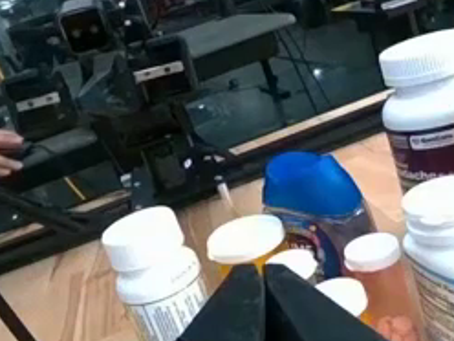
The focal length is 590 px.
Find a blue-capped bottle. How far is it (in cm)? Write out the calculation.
Pixel: (315, 202)
Endpoints: (286, 230), (356, 186)
Apparent size = √((356 - 286)² + (230 - 186)²) = 83 px
Real size ≈ 4.5 cm
Distance = focal length · real size / apparent size = 590 · 4.5 / 83 = 32.0 cm
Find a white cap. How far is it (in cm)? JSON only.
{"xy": [432, 55], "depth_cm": 32.0}
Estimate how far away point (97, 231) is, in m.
0.738
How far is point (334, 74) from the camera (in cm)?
362.1
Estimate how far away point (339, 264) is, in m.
0.324
